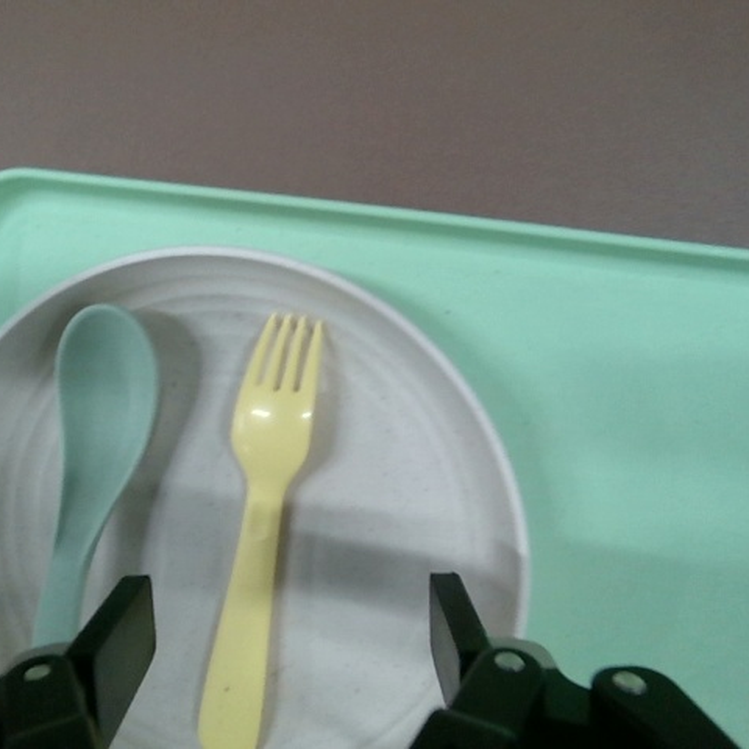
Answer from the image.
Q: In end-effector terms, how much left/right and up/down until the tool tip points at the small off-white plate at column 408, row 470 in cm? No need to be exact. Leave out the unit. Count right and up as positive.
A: [4, 2]
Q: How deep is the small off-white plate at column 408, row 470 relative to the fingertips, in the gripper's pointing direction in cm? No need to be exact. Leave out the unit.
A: 4
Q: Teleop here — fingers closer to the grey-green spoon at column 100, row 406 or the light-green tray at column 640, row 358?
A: grey-green spoon
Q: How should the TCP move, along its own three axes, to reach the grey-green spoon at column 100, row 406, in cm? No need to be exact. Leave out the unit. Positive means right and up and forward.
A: [-6, 5, 3]
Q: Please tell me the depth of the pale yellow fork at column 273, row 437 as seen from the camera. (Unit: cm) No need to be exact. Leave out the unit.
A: 20
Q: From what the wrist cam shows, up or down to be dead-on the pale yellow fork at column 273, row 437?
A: up
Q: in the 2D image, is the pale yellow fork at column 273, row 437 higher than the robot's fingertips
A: yes
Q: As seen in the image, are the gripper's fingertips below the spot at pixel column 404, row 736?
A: no
